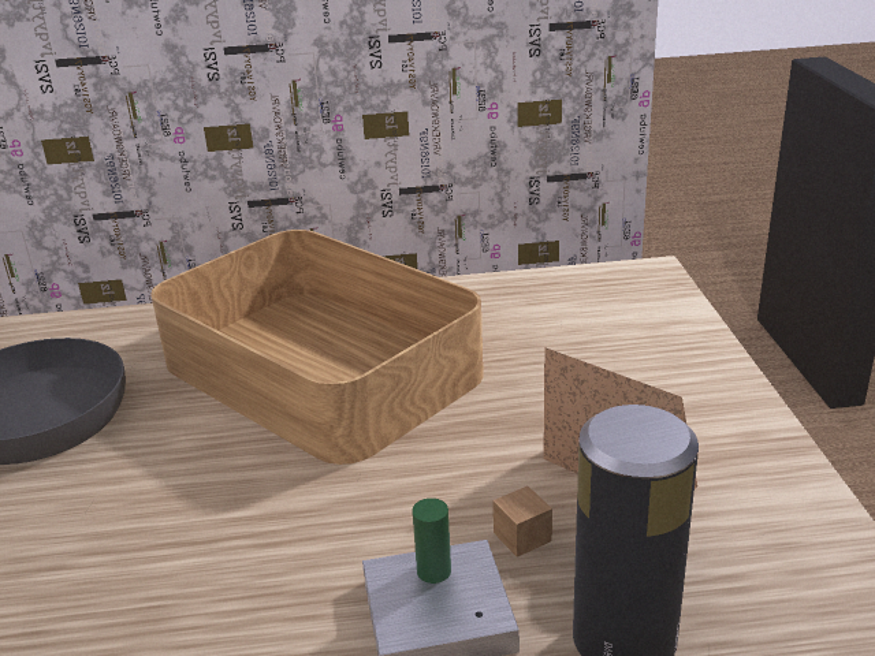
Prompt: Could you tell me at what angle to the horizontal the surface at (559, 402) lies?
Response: about 90 degrees

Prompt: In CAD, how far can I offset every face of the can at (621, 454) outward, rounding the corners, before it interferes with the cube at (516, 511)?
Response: about 5.6 cm

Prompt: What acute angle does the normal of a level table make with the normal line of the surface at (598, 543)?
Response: about 90 degrees

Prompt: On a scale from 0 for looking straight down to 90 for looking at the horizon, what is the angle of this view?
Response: about 60 degrees

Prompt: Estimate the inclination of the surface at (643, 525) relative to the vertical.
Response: about 0 degrees

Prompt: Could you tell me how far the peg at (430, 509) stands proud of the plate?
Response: about 4.3 cm

